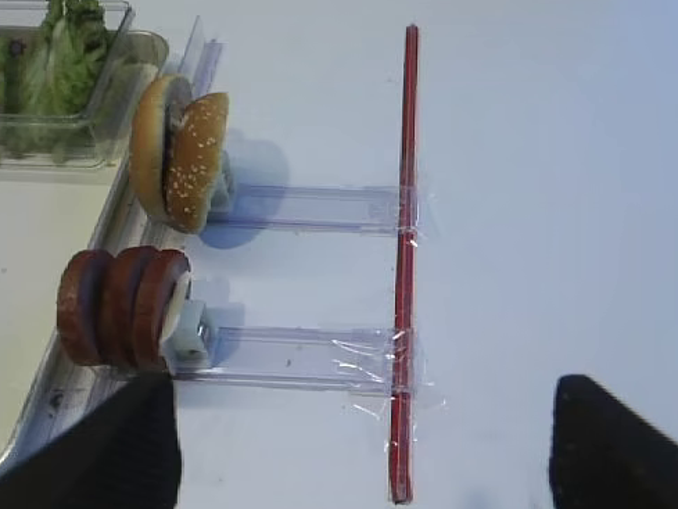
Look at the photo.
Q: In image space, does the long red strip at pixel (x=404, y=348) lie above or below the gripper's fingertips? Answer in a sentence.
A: The long red strip at pixel (x=404, y=348) appears above the gripper's fingertips in the image.
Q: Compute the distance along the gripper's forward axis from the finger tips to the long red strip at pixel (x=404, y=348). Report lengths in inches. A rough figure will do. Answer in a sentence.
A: Ignoring sideways offset, the long red strip at pixel (x=404, y=348) is ahead of the fingertips along the approach axis by 10 in.
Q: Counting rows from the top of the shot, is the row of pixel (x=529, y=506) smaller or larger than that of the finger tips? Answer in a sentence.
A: The row number is larger for pixel (x=529, y=506).
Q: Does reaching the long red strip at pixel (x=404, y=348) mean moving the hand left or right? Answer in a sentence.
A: In the photo, the long red strip at pixel (x=404, y=348) is found to the right of the gripper.
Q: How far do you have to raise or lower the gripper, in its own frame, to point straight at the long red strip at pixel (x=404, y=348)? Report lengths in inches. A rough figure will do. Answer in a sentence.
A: The up/down offset of the long red strip at pixel (x=404, y=348) from the tool axis, in the end effector's frame, is 5 in down.
